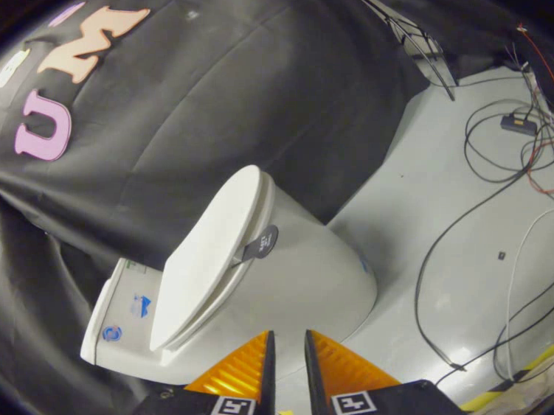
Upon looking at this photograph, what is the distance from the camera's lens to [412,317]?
11.67 inches

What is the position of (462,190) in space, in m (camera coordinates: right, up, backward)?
(0.377, 0.052, -0.379)

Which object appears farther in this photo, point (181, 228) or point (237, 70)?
point (181, 228)

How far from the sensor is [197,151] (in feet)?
1.993

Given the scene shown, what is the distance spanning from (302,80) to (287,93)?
5.7 cm

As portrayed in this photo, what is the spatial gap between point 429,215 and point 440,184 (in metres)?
0.096

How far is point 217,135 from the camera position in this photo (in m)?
0.593

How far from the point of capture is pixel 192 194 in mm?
679

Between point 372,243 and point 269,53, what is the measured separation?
0.591m

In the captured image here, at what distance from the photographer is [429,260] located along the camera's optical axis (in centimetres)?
34.5

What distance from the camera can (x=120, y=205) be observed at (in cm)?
66.3

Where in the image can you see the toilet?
(285, 284)

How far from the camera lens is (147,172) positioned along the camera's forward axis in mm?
620

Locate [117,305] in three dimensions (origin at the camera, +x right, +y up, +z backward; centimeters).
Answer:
(-28.4, -18.5, -30.9)

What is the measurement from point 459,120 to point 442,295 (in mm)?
544

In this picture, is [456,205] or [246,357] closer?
[246,357]

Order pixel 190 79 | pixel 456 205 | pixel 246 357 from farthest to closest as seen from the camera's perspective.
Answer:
pixel 190 79 > pixel 456 205 > pixel 246 357

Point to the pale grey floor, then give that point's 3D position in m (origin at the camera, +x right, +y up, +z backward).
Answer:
[403,203], at (0.288, 0.017, -0.490)

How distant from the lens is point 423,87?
622 mm
